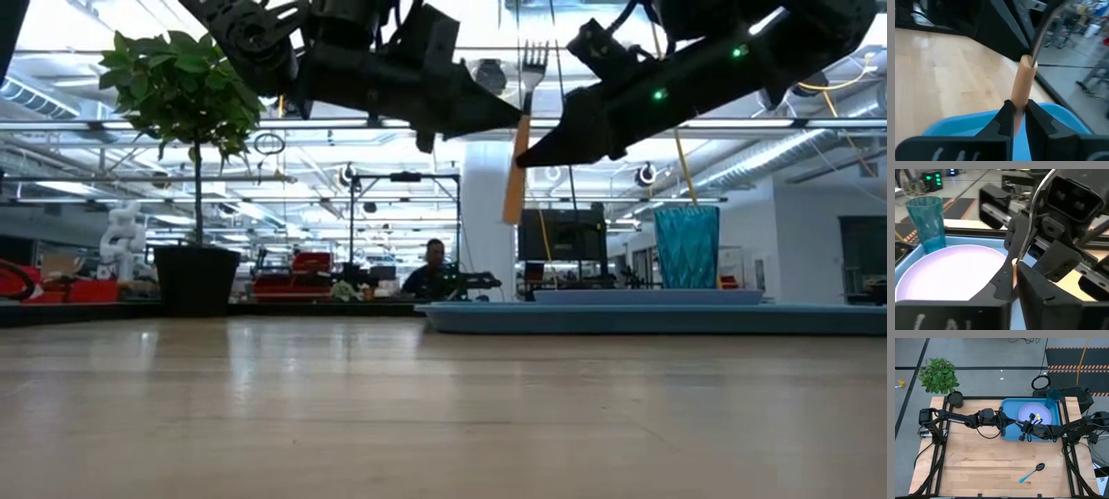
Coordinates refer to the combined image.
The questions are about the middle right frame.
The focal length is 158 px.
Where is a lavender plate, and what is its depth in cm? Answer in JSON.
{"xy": [954, 271], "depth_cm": 39.4}
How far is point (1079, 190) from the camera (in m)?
0.12
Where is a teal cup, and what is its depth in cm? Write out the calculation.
Location: (930, 223)
Opposite edges: (915, 228), (943, 217)
Span in the image = sqrt((943 - 915)**2 + (228 - 217)**2) = 30 px
True span ~ 7.5 cm
Distance = focal length * true span / span in the image = 158 * 7.5 / 30 = 39.5 cm
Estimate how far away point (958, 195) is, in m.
3.67
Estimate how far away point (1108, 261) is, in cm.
14.5
